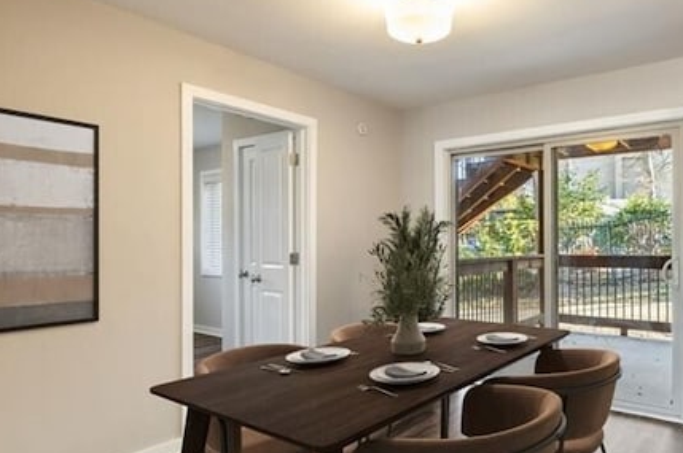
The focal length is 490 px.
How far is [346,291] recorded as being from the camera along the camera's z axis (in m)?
4.12

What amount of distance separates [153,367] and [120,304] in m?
0.42

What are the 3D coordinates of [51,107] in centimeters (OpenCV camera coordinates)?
(-138, -58, 260)

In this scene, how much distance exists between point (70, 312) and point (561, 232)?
3303 mm

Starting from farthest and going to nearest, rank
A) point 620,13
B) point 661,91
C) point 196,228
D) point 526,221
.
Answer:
1. point 196,228
2. point 526,221
3. point 661,91
4. point 620,13

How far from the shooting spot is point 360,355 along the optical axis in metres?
2.05

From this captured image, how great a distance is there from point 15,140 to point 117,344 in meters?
1.12

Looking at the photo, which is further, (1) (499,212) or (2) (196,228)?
(2) (196,228)

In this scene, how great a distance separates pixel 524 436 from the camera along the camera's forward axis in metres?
1.19

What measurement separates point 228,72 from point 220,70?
0.06 metres

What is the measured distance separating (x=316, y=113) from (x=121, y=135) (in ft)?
4.90

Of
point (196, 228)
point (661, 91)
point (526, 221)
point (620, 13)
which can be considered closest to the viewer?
point (620, 13)

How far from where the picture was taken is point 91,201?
8.90 feet

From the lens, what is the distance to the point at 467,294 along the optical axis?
14.5 ft

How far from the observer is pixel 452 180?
14.6 ft

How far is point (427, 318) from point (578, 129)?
1.92 metres

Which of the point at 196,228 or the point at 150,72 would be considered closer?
the point at 150,72

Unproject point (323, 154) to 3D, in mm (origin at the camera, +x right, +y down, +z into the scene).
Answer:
(-118, -562, 3959)

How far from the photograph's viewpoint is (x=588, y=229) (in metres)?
3.61

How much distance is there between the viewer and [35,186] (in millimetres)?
2522

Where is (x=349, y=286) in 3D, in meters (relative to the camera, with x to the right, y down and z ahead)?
(0.08, 0.51, 4.15)

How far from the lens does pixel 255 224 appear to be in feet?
14.3
